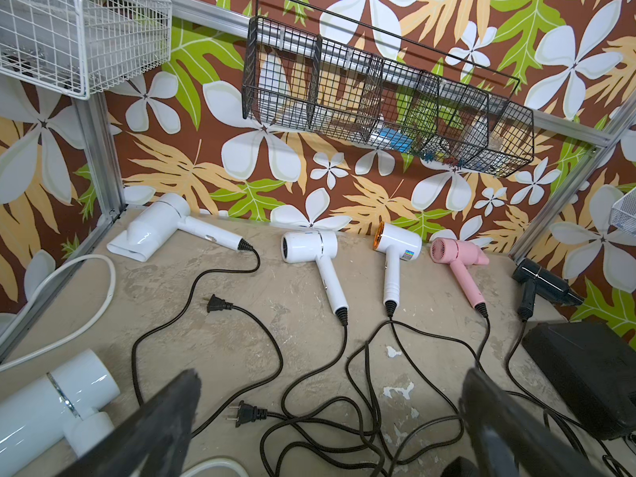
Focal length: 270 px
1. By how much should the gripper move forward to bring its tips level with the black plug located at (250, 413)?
15.6 centimetres
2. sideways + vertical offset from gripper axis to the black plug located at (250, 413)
Left by 11.1 centimetres / down by 27.3 centimetres
